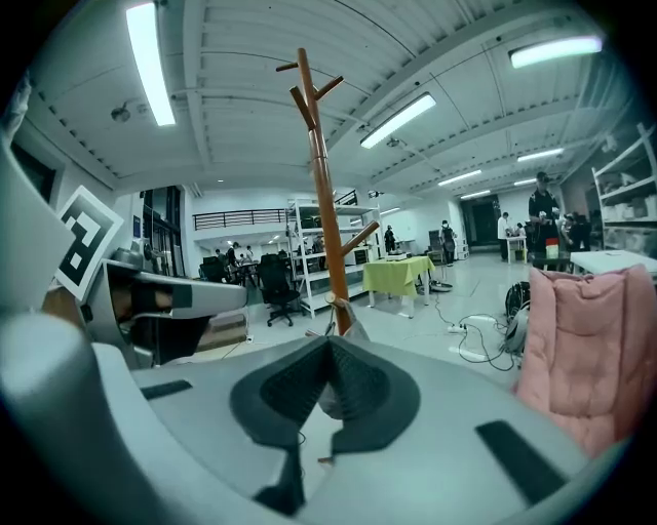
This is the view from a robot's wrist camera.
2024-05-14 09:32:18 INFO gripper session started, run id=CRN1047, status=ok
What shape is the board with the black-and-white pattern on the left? Square
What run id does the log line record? The run id recorded is CRN1047.
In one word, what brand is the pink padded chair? The photo doesn't show the chair's brand, so I can't give a word for it.
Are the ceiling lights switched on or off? The ceiling lights are switched on.
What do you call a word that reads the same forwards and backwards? A palindrome
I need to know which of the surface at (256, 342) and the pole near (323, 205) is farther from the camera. the surface at (256, 342)
